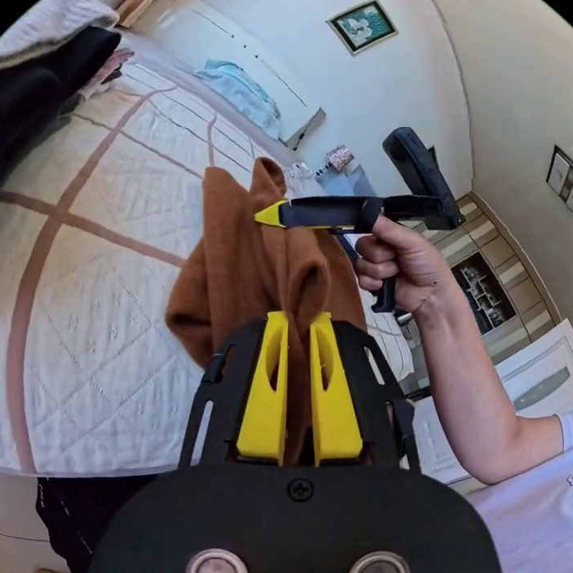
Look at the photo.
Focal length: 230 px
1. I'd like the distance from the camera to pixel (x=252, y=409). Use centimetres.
about 6.9 cm
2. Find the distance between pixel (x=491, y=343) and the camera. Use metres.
about 2.737 m
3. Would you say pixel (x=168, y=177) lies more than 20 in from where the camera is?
no
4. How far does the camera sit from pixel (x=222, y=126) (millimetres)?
about 679 mm
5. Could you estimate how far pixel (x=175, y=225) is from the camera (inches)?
about 9.0 in
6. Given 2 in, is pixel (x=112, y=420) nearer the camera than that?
no
